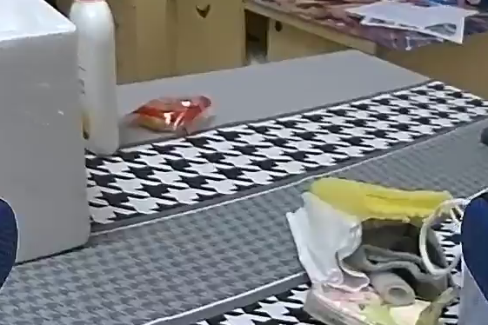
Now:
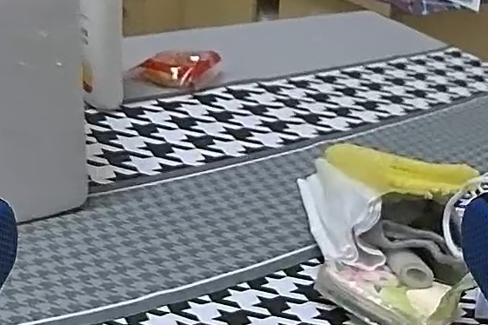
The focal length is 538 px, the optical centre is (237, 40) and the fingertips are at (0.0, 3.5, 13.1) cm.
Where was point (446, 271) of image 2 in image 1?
[426, 289]
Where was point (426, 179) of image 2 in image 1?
[403, 205]
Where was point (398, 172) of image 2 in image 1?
[376, 200]
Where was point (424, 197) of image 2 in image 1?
[401, 222]
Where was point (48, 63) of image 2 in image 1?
[49, 112]
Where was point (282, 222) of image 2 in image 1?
[273, 253]
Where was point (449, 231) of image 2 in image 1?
[426, 252]
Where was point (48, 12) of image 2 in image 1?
[48, 66]
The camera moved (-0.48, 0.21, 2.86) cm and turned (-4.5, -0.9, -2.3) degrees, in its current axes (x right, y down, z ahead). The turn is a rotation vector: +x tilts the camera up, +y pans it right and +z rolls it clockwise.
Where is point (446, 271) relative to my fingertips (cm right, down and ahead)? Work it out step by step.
Same point in image 1: (426, 289)
Lens distortion: too large to triangulate
Depth ≈ 26.8 cm
Right of the camera ≈ 11.8 cm
Down from the camera ≈ 13.1 cm
From the fingertips = (right, down, depth) − fingertips = (11.8, 13.1, 26.8) − (0.0, 3.5, 13.1) = (11.8, 9.6, 13.7) cm
Would closing now pinch that exact spot? no
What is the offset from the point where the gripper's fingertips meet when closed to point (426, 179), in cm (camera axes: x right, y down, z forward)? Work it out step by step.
Same point in image 1: (403, 205)
Lens distortion: too large to triangulate
Depth ≈ 27.2 cm
Right of the camera ≈ 10.2 cm
Down from the camera ≈ 7.5 cm
From the fingertips = (right, down, depth) − fingertips = (10.2, 7.5, 27.2) − (0.0, 3.5, 13.1) = (10.2, 4.0, 14.1) cm
Would closing now pinch that exact spot? no
